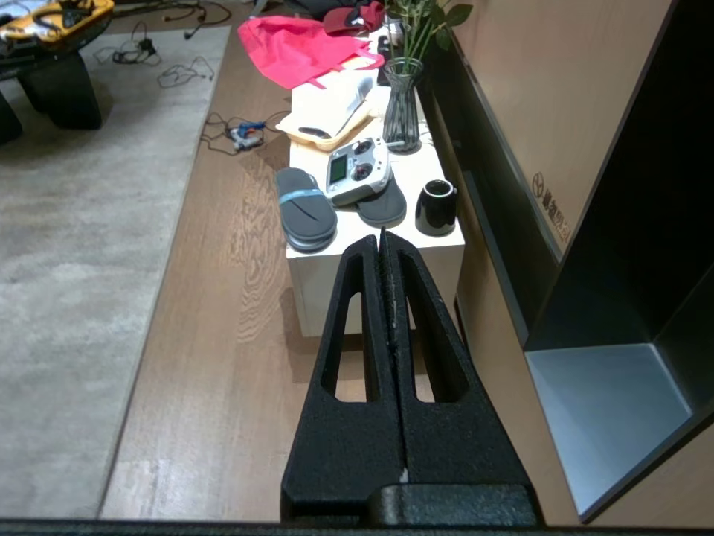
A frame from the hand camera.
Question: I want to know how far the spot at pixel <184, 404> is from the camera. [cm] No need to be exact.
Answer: 120 cm

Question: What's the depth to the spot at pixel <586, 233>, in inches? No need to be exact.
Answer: 28 in

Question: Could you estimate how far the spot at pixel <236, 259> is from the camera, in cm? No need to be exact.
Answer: 154 cm

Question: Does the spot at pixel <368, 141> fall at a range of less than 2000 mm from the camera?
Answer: yep

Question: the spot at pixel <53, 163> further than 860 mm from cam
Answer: yep

